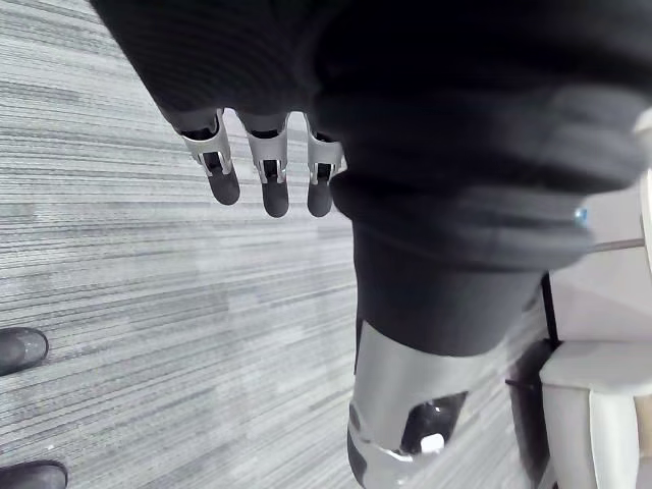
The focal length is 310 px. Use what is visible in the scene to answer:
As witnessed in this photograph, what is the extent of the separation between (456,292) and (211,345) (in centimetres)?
60.8

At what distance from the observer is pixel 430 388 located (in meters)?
0.076

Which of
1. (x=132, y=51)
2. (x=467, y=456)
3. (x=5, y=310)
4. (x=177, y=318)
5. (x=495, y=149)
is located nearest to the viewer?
(x=495, y=149)

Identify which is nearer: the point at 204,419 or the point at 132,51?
the point at 132,51

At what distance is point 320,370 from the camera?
29.17 inches

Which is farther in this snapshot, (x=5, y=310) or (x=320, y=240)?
(x=320, y=240)

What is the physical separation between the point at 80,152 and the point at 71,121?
50 millimetres

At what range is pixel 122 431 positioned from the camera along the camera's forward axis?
0.490 m

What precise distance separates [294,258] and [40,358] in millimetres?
459

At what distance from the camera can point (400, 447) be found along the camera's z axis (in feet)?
0.283

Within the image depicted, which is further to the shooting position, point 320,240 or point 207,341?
point 320,240

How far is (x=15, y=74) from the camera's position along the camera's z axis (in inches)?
17.51

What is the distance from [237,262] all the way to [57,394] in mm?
338

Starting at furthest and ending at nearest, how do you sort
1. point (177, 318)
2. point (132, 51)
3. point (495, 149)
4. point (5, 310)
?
point (177, 318), point (5, 310), point (132, 51), point (495, 149)

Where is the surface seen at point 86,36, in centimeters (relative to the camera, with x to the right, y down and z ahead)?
(-41.7, -36.7, 50.7)

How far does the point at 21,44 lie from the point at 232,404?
69.3cm

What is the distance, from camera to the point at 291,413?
682mm

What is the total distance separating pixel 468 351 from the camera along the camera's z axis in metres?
0.072

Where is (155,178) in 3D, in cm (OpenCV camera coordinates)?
(-32.2, -13.7, 55.3)

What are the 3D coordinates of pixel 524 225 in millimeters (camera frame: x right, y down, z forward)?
(34, -5, 54)

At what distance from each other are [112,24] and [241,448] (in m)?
0.706

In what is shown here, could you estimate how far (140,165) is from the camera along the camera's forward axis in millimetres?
540

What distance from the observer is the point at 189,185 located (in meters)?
0.591
